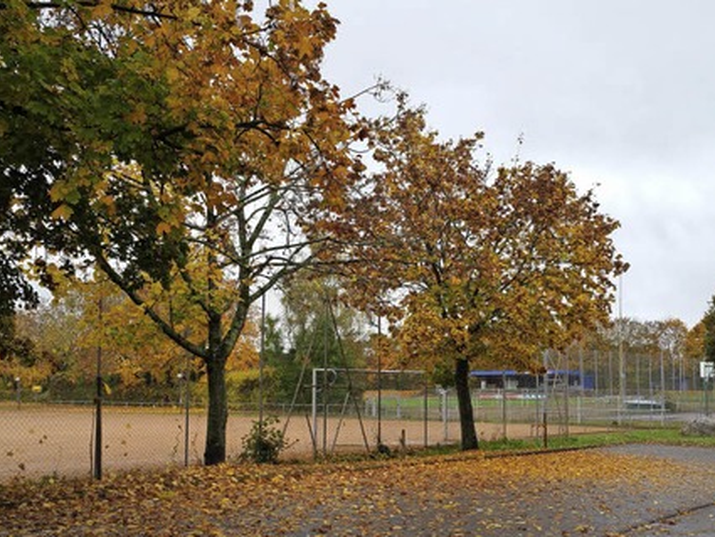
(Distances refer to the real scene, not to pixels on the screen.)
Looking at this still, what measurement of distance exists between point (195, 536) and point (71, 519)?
1.78 meters

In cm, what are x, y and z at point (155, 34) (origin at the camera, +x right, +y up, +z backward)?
(-176, 204, -728)

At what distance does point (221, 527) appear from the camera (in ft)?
30.2

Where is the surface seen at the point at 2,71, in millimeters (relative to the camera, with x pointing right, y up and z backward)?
(-2699, 1497, -6333)

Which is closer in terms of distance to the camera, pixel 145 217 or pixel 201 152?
pixel 201 152

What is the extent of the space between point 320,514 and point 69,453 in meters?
13.0

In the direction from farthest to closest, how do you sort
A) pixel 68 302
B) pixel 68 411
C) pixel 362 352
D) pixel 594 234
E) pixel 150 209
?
pixel 362 352
pixel 68 411
pixel 594 234
pixel 68 302
pixel 150 209

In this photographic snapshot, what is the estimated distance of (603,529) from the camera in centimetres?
983

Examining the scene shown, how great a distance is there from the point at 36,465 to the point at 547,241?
12548 millimetres

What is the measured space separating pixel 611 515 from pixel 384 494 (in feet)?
10.7

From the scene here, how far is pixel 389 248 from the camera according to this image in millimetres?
17460

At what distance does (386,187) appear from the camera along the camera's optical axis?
18991 mm

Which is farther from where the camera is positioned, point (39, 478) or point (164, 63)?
point (39, 478)

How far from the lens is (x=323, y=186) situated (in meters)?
8.31

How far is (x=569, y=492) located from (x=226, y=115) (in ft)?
29.9

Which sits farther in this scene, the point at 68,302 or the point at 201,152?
the point at 68,302

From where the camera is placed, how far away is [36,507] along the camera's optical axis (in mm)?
10085

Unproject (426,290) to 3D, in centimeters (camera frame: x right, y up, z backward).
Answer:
(164, -52, -2009)

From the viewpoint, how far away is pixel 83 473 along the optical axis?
51.0 feet

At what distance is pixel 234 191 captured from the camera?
52.3 ft

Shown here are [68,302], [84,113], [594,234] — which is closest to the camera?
[84,113]

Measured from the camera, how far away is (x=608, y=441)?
90.3 feet

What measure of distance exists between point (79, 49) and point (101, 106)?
0.87 meters
